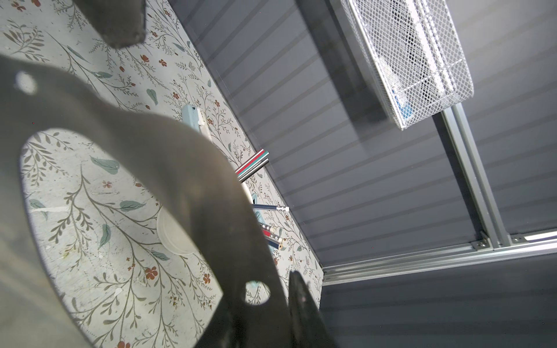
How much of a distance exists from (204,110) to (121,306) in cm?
37.8

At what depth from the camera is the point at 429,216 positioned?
20.54 inches

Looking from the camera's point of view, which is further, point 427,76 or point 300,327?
point 427,76

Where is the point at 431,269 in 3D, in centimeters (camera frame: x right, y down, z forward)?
(44.7, 25.6, 53.4)

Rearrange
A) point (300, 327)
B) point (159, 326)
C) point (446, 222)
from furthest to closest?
point (446, 222)
point (159, 326)
point (300, 327)

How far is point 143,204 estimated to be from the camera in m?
0.287

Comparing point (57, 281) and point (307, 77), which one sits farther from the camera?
point (307, 77)

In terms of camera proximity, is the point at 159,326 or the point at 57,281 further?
the point at 159,326

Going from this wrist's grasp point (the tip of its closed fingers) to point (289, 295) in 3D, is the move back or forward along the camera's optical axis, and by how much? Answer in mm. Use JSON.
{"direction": "back", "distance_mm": 17}

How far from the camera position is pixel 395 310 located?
0.502m

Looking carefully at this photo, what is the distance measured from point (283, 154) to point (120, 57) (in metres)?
0.426

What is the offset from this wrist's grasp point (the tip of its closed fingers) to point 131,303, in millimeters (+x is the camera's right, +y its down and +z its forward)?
(-164, 101, 142)

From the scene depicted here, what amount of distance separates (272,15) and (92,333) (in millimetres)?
615

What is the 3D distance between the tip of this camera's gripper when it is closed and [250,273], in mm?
9

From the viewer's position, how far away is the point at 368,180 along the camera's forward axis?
543 mm

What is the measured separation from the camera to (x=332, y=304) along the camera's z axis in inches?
24.11

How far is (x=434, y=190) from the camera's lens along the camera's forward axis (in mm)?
495

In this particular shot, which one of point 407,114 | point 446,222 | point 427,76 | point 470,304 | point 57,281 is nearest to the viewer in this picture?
point 57,281

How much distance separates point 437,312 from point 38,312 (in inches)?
27.09

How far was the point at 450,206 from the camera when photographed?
0.495 m

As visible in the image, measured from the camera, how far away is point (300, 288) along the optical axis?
0.078 m

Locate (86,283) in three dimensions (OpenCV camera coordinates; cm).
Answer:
(-19.7, 11.6, 21.2)

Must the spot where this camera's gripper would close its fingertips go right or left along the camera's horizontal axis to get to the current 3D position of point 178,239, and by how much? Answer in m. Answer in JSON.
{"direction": "left", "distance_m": 0.124}

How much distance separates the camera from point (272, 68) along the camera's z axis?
52.4cm

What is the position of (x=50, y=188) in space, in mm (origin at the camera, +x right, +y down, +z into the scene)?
(-242, 20, 216)

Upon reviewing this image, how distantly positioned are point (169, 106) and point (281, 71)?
293 millimetres

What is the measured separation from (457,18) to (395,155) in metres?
0.266
